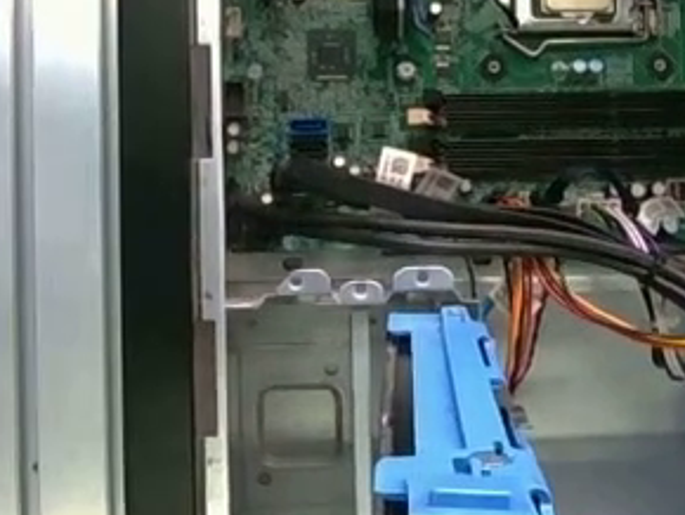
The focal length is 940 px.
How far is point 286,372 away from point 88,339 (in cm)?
9.0

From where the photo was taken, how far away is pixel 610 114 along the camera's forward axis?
40.2 cm

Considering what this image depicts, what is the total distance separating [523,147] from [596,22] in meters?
0.065

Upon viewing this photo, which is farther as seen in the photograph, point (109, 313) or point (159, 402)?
point (109, 313)

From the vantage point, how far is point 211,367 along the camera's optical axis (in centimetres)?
25.7

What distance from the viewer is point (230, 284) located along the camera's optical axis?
1.344ft

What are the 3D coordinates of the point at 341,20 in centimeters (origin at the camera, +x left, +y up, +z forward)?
(0.0, 10.4, 40.9)

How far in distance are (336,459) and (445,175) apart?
0.145 m

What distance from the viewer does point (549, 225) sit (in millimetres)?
345

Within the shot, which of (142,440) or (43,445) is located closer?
(142,440)

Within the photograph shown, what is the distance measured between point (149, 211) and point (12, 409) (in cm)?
21.4

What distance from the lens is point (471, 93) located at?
0.404m

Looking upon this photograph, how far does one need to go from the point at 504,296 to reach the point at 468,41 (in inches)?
4.96

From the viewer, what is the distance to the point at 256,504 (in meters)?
0.415

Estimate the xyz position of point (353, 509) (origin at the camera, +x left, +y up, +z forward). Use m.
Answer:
(-0.005, -0.111, 0.415)

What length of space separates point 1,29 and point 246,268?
0.521ft

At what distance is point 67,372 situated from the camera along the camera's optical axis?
16.77 inches

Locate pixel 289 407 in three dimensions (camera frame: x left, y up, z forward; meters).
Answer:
(0.023, -0.066, 0.418)

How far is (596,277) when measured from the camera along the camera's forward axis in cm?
40.7

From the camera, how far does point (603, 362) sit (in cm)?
41.8
